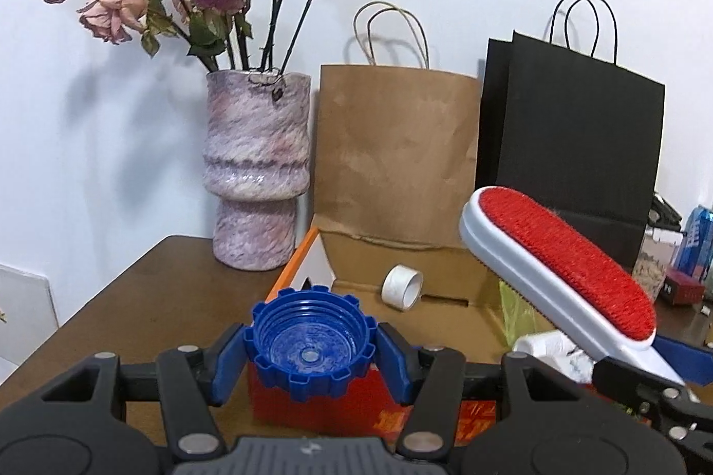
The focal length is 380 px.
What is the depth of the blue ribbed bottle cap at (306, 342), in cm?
14.5
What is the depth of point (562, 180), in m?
0.39
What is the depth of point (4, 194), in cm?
63.4
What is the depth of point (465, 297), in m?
0.43
